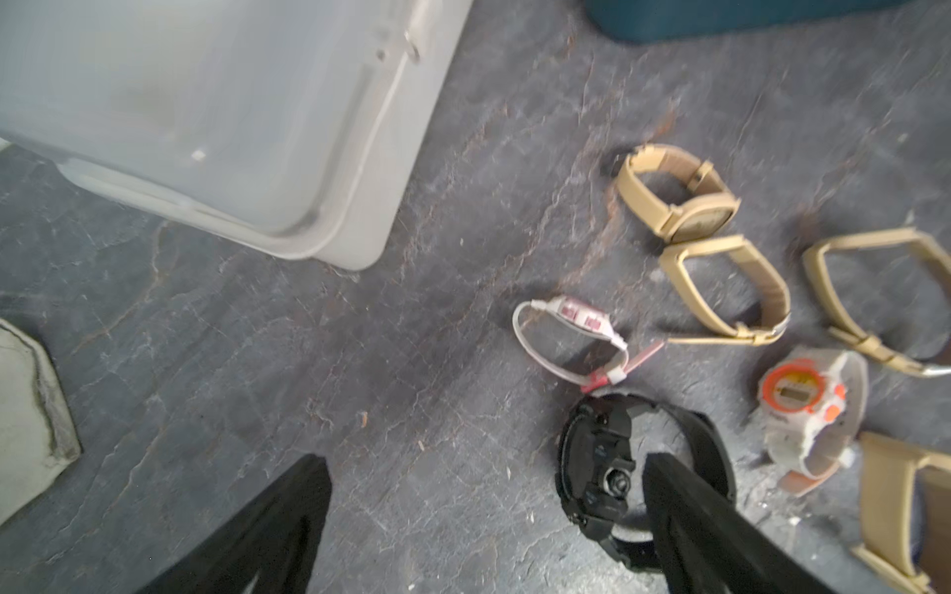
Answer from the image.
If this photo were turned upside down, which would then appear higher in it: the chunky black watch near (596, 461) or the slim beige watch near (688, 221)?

The chunky black watch.

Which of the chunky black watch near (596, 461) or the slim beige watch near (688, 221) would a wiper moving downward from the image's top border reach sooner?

The slim beige watch.

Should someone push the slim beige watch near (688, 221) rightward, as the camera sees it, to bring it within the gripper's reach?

No.

